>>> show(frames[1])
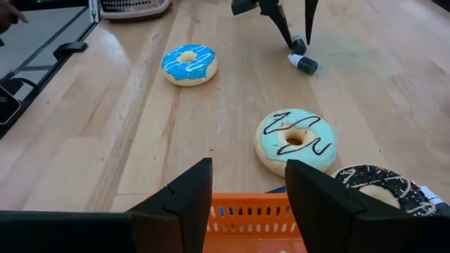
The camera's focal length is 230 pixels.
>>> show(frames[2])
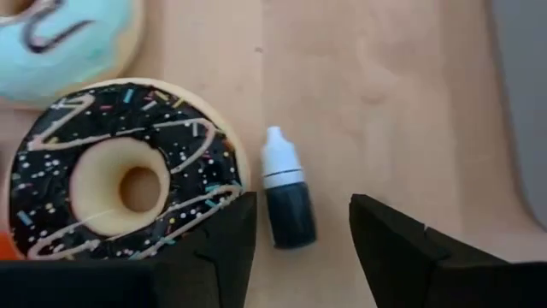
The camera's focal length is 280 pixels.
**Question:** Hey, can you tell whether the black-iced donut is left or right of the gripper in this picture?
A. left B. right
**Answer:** A

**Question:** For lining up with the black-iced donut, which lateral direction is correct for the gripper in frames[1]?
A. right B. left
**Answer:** A

